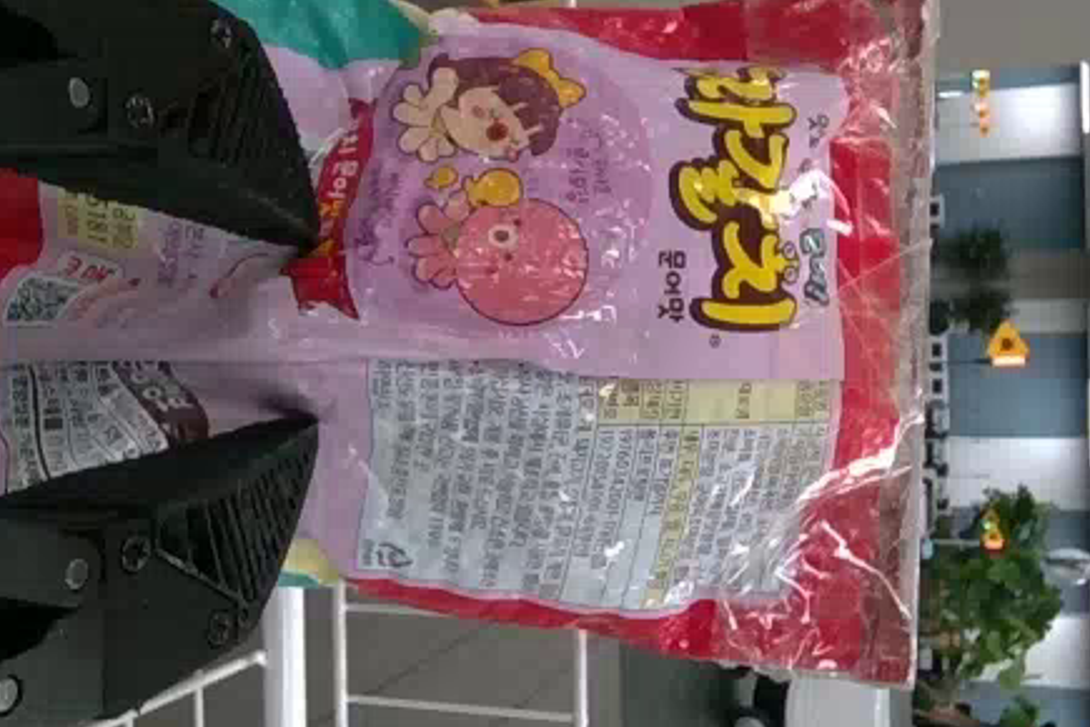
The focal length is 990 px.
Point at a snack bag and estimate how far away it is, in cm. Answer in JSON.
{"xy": [582, 339], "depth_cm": 19.3}
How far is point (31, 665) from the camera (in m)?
0.108
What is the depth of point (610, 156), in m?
0.200
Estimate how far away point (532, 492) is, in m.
0.198
